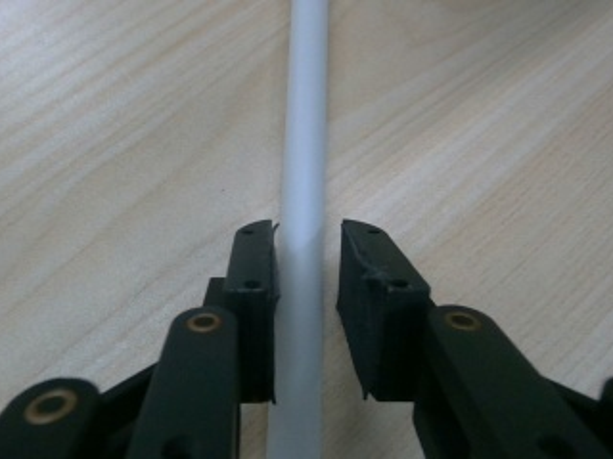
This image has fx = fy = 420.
how far apart the tube at pixel (303, 144) and point (27, 75)
Use mm.
=> 96
Please report the distance between the lens and the tube at pixel (303, 144). Use mm.
=> 116
Is point (330, 333) farther from the camera than point (90, 197), or is it the other way around?
=> point (90, 197)
How much is the distance from point (150, 438) to point (414, 113)? Use mm.
=> 121
From the camera, how far is point (150, 438)? Use mm.
=> 47
in the picture how much farther away point (550, 25) is than point (27, 75)
Use mm.
=> 23
